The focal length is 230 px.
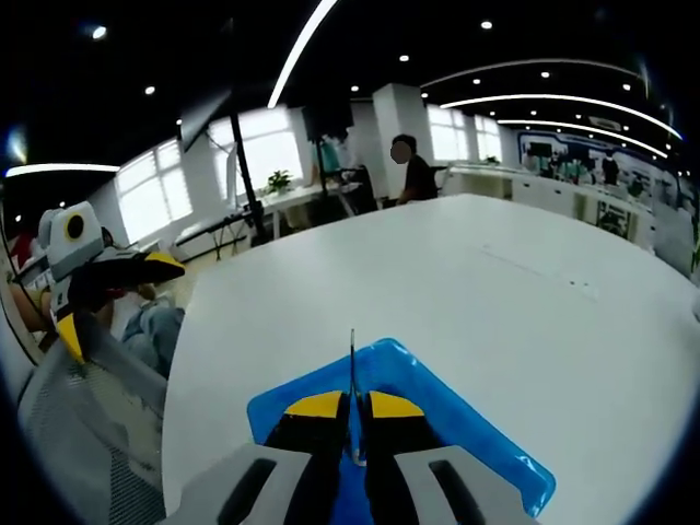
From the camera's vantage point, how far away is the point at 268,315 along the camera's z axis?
0.327 m

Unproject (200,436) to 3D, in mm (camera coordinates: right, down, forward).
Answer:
(-148, 152, 149)

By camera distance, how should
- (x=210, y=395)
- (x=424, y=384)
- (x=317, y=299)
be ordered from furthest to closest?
(x=317, y=299) > (x=210, y=395) > (x=424, y=384)

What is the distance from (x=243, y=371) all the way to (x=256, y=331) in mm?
73

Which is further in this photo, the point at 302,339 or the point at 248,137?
the point at 248,137

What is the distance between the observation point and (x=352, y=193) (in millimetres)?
2366

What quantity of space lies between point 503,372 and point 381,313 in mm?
167

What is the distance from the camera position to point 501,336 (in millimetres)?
214

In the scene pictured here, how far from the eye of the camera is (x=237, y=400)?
19.3cm

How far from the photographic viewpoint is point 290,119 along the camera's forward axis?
3377 millimetres

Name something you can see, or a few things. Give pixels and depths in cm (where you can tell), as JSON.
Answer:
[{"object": "container", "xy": [459, 428], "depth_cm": 11.1}, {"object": "thin metal tweezers", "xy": [352, 366]}]

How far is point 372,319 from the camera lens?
11.18 inches

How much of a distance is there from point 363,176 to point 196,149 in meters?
3.113

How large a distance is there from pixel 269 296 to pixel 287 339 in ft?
0.424

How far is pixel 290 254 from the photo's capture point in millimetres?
553

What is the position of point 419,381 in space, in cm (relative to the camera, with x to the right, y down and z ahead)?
(4.5, 6.9, 14.3)

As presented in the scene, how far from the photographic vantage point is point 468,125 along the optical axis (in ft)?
14.088

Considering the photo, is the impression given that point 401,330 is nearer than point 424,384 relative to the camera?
No
